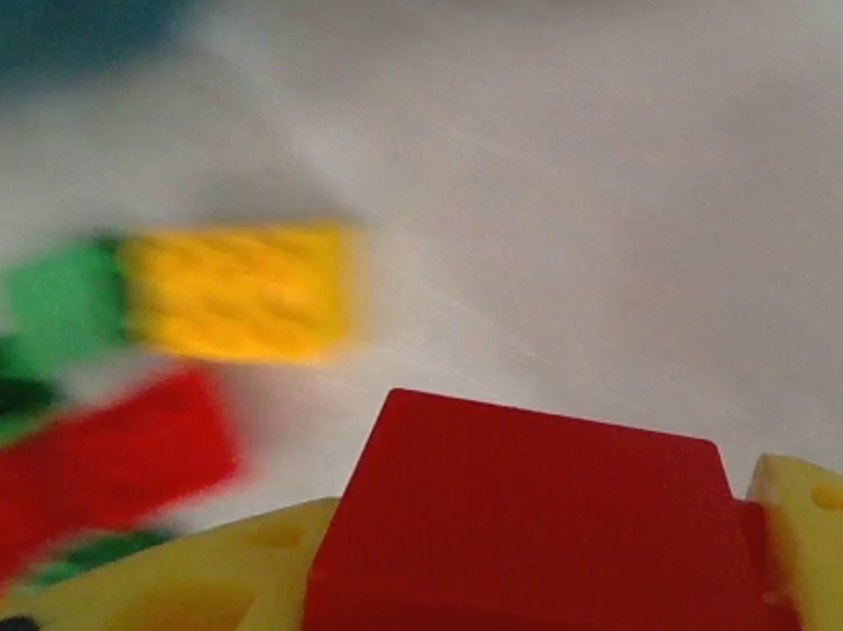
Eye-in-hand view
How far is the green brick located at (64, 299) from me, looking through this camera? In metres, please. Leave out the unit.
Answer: 0.208
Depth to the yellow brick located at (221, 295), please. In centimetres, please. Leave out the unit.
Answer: 18.6
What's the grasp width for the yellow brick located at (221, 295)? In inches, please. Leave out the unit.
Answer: 1.2
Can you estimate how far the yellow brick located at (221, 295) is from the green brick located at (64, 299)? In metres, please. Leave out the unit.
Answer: 0.055
